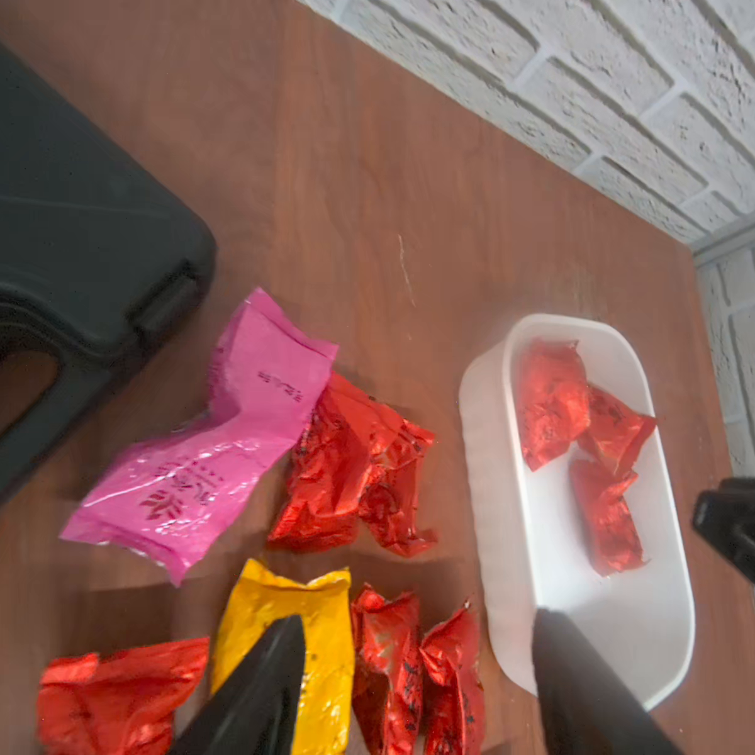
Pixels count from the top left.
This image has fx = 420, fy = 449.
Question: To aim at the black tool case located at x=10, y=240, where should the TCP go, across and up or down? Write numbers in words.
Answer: One hundred forty-four millimetres to the left, sixty-five millimetres up

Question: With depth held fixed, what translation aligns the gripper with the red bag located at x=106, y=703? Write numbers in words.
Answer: One hundred sixteen millimetres to the left, seventy-eight millimetres down

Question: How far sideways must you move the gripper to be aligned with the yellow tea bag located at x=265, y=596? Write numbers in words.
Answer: Seventy-five millimetres to the left

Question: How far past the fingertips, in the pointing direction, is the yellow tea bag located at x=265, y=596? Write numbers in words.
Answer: Seventy-seven millimetres

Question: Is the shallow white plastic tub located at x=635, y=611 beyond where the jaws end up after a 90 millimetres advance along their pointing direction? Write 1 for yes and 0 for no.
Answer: 1

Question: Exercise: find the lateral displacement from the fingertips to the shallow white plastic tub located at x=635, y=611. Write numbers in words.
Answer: One hundred seventy-four millimetres to the right

